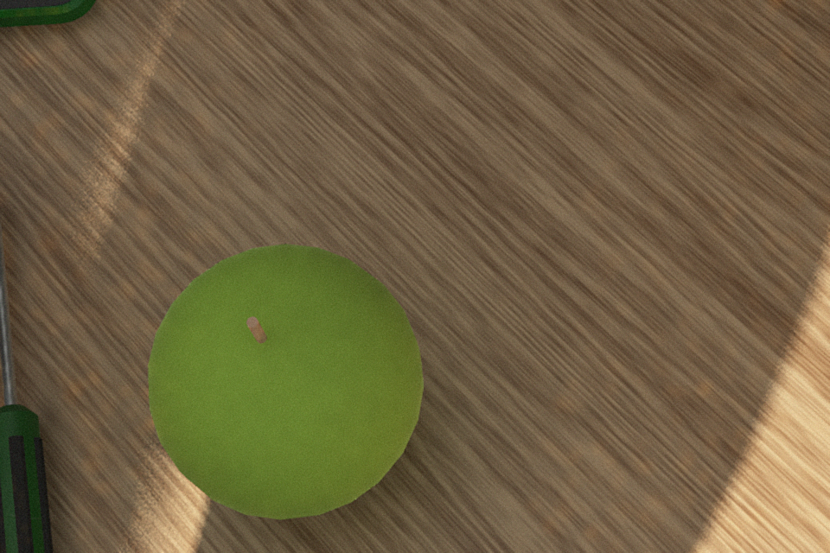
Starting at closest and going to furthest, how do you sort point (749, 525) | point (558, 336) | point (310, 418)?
point (310, 418)
point (749, 525)
point (558, 336)

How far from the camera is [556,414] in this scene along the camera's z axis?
373mm

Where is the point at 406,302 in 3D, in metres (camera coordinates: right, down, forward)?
(-0.002, 0.007, 0.389)

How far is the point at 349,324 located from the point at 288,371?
1.8 centimetres

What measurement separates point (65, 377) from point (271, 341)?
93mm

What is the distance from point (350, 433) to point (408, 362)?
0.024 metres

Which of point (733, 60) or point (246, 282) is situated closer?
point (246, 282)

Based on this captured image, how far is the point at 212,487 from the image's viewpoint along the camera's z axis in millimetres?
334

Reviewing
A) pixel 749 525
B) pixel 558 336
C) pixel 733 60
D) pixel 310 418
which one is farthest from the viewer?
pixel 733 60

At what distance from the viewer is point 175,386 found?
0.328m

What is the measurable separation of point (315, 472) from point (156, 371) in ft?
0.145

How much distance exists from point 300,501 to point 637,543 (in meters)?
0.087

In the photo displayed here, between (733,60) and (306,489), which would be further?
(733,60)

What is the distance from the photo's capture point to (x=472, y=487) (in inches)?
14.47

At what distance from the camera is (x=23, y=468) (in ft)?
1.206

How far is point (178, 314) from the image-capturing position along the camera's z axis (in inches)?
13.23

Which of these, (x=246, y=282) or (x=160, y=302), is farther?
(x=160, y=302)

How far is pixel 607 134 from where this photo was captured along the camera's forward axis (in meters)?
0.402

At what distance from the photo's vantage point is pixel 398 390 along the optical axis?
0.333 m

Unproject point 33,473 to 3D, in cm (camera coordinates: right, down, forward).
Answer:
(-9.7, 5.0, 36.9)

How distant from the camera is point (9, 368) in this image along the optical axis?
15.11 inches

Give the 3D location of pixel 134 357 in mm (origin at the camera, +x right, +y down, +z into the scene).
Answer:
(-76, 22, 391)
